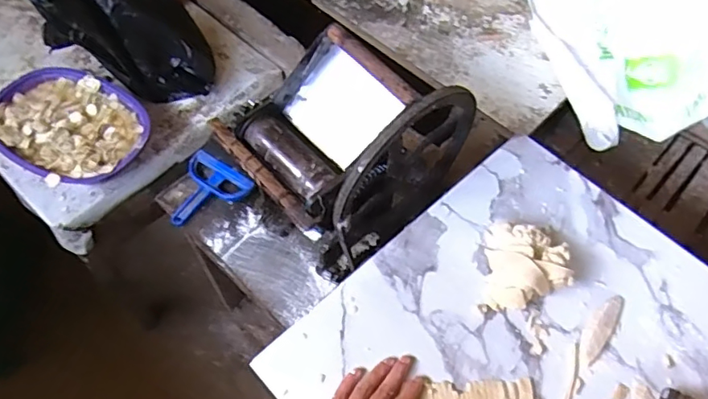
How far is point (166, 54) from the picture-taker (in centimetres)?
105.6

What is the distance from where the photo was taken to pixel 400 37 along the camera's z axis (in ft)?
3.963

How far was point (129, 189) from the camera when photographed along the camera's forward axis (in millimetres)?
1048

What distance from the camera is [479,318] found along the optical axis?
0.650 m

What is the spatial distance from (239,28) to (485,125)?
0.600 m

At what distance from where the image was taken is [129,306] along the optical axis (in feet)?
5.420

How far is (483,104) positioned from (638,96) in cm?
29.8

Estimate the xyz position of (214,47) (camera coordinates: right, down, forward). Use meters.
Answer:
(-0.310, -0.339, 1.216)

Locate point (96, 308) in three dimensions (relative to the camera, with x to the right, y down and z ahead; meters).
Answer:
(-0.764, 0.324, 1.627)

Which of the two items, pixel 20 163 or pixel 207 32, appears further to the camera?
pixel 207 32

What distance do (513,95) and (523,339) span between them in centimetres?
63.4

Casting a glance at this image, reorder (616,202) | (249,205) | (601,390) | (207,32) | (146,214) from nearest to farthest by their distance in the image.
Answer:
(601,390) < (616,202) < (249,205) < (146,214) < (207,32)

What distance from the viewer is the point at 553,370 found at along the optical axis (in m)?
0.618

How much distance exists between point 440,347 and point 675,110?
2.386 ft

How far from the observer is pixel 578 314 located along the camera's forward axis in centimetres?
65.5

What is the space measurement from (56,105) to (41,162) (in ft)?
0.413

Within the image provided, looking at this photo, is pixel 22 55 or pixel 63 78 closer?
pixel 63 78

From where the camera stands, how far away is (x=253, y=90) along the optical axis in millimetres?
1154

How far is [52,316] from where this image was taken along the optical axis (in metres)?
1.561

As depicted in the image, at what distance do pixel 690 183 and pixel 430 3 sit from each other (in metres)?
0.717

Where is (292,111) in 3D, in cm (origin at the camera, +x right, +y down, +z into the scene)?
(-9.3, -13.3, 82.4)

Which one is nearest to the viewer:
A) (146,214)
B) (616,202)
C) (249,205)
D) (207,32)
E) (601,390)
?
(601,390)

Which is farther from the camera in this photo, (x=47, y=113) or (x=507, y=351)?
(x=47, y=113)
